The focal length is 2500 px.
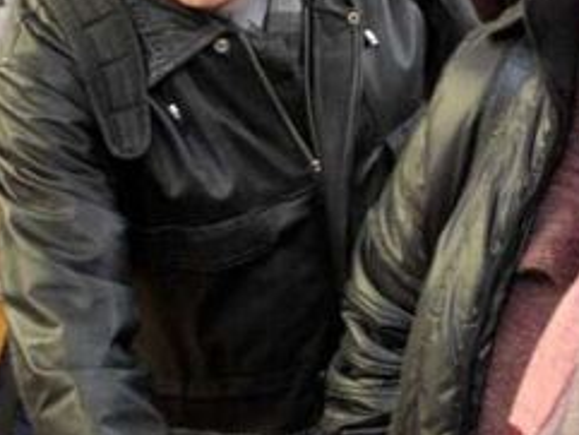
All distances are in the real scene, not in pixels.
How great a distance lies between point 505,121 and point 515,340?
0.65ft

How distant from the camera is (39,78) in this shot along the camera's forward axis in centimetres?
257

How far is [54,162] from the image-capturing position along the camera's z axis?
8.35 feet

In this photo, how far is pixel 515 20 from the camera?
7.55 feet

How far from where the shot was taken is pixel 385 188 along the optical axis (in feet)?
8.13

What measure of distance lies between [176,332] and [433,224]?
0.45 meters

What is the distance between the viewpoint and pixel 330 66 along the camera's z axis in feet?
8.74

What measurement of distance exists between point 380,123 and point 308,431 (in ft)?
1.13

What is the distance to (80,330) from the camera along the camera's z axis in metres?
2.49

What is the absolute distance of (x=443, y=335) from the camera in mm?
2267

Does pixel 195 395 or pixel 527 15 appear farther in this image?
pixel 195 395

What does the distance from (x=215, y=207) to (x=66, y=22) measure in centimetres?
25

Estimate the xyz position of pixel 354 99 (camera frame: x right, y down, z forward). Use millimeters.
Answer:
(69, -125, 2668)

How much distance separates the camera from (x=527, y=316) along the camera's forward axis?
2.26 metres

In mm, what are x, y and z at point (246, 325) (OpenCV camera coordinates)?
(-46, 116, 2679)

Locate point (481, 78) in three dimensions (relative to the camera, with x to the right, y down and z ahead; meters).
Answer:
(0.18, -0.13, 2.32)

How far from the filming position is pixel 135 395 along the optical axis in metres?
2.48

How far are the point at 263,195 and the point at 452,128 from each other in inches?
14.2

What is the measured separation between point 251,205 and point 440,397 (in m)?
0.44
